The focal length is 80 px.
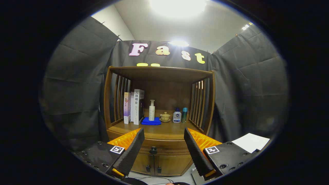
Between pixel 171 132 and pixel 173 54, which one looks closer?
pixel 171 132

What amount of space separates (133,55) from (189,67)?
2.907ft

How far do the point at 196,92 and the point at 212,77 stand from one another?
9.57 inches

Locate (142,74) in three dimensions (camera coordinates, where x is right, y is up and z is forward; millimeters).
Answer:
(-144, 148, 468)

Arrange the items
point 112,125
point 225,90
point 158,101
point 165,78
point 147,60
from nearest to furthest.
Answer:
1. point 112,125
2. point 165,78
3. point 158,101
4. point 225,90
5. point 147,60

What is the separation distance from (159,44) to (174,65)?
0.514m

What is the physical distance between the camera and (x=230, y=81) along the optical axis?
889 millimetres

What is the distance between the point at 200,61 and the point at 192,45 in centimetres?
120.6

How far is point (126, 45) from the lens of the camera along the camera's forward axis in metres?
1.003

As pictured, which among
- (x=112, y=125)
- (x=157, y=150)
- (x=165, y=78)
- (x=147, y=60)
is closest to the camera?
(x=157, y=150)

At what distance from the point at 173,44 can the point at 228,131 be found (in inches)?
66.60

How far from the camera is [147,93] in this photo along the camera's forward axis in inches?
27.36

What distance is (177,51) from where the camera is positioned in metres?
1.200

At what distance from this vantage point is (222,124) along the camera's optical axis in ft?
2.730

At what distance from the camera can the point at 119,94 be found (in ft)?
1.604

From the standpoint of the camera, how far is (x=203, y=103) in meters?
0.455

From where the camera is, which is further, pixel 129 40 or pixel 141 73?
pixel 129 40

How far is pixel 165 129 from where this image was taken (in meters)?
0.483

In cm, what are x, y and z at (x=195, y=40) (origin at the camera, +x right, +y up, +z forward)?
(84.1, 183.6, 178.9)

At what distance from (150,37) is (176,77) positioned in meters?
2.391

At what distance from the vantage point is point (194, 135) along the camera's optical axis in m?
0.116

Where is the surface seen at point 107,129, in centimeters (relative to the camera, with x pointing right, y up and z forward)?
(-31.8, -21.1, 33.9)

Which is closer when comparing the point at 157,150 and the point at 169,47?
the point at 157,150
